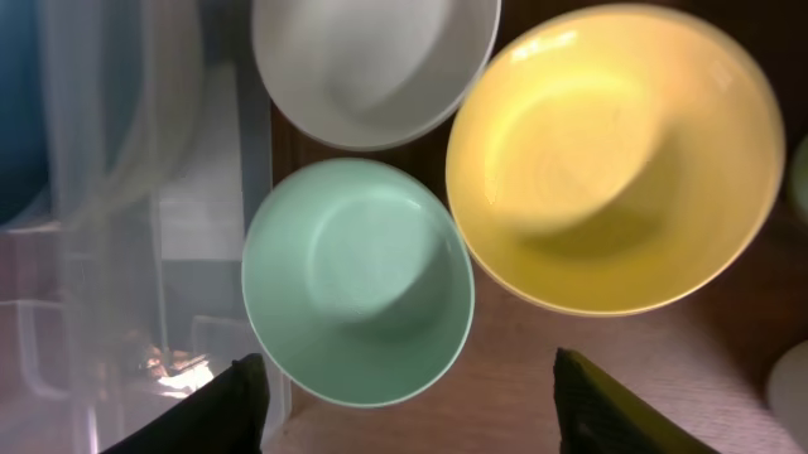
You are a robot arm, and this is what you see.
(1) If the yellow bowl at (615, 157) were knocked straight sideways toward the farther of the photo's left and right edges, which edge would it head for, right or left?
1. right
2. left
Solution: 2
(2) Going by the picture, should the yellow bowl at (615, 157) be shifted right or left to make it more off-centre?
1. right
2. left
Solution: 1
